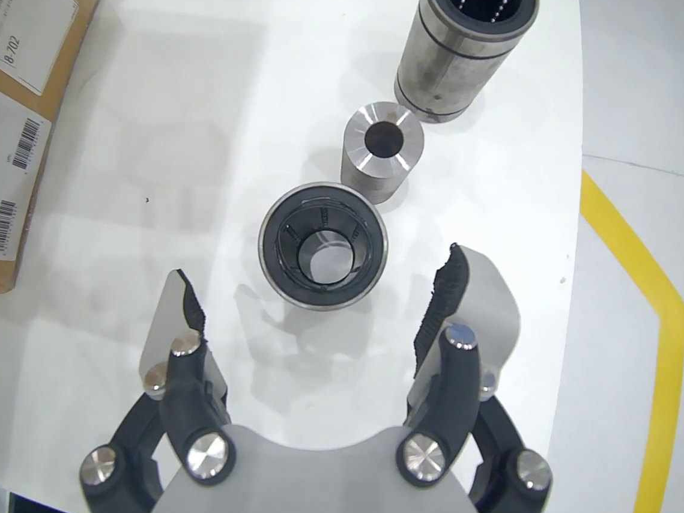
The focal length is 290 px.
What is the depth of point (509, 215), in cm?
17.6
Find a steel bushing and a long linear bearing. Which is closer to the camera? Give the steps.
Steel bushing: pixel (381, 152), depth ≈ 14.2 cm
Long linear bearing: pixel (466, 45), depth ≈ 11.7 cm
Comparison: 11.7 < 14.2
Answer: long linear bearing
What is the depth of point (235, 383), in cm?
17.7
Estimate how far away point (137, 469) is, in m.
0.071
